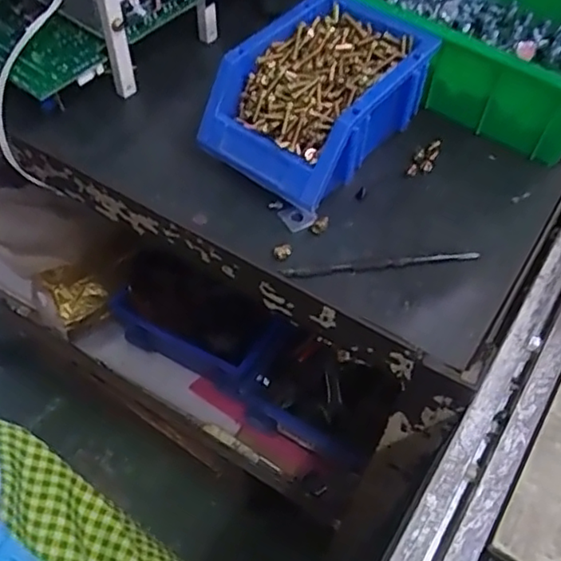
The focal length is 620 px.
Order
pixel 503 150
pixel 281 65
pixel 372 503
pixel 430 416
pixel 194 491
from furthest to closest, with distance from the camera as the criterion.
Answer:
pixel 194 491
pixel 372 503
pixel 503 150
pixel 281 65
pixel 430 416

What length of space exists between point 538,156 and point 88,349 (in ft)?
1.917

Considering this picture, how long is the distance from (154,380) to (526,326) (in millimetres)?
516

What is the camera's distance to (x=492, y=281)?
1.339ft

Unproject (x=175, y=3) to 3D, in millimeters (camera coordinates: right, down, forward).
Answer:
(-84, -221, 514)

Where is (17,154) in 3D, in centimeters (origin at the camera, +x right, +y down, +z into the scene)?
(-20.0, -9.5, 48.1)

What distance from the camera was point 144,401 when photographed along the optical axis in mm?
811

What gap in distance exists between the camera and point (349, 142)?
41.4cm

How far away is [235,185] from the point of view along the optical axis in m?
0.455

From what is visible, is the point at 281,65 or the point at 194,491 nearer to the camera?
the point at 281,65

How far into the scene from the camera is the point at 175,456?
101.3 cm

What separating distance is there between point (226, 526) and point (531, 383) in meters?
0.755

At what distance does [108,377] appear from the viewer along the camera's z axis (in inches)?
32.27

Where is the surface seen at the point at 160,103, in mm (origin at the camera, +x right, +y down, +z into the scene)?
(-99, -144, 520)

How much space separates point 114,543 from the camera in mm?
422

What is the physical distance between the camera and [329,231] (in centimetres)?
43.7

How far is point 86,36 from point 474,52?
291 mm

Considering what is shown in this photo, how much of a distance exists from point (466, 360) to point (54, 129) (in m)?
0.345

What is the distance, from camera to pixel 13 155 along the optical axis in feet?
1.583

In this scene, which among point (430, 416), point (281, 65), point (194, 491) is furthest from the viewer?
point (194, 491)

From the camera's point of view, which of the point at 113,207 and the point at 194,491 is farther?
the point at 194,491

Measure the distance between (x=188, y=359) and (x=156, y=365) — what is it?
0.070 meters

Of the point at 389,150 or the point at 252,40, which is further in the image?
the point at 389,150
